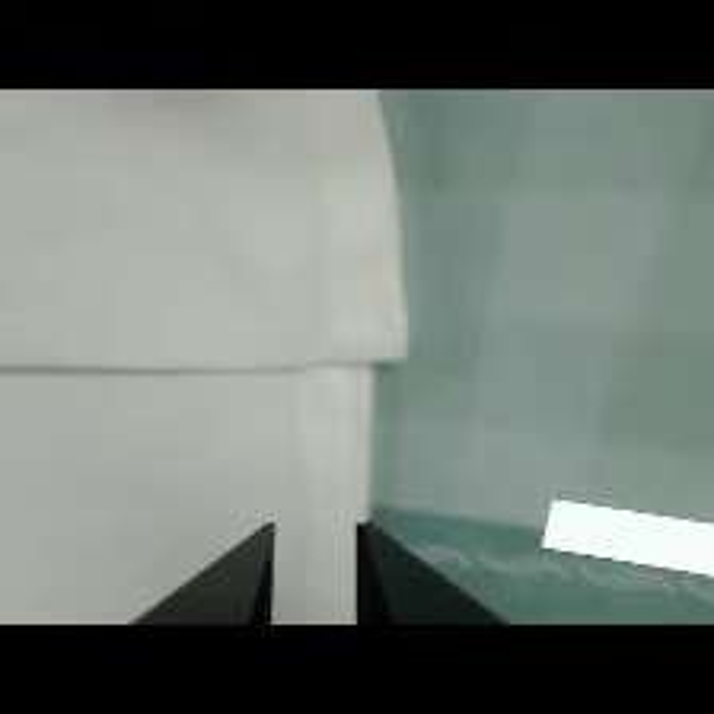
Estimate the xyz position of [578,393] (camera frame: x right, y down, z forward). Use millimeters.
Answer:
(85, -1, 233)

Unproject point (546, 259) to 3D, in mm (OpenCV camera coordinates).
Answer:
(68, -40, 211)

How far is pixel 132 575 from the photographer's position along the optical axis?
0.327m

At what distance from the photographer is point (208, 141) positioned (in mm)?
214

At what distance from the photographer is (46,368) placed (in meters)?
0.277

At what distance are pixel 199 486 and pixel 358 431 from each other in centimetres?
7.3

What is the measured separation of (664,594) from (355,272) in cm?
16.8

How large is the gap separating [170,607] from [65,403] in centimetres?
16.6

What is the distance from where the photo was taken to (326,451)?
269 millimetres

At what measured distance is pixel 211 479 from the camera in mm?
289

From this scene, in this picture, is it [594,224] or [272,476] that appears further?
[272,476]

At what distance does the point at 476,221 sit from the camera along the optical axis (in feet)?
0.688

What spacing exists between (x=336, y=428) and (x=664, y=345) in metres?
0.109

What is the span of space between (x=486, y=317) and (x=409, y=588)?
0.104 metres

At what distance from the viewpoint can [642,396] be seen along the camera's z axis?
228mm

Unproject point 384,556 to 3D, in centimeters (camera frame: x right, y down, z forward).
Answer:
(1.7, 3.7, 16.9)

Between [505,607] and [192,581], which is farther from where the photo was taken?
[505,607]

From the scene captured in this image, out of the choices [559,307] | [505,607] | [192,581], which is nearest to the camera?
[192,581]

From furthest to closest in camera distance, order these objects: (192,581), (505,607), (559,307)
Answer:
(505,607) > (559,307) > (192,581)

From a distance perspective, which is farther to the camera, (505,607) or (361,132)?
(505,607)

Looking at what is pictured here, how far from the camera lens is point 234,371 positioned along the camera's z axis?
25.8cm

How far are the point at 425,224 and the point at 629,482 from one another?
114mm

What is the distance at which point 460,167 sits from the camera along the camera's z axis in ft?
0.665
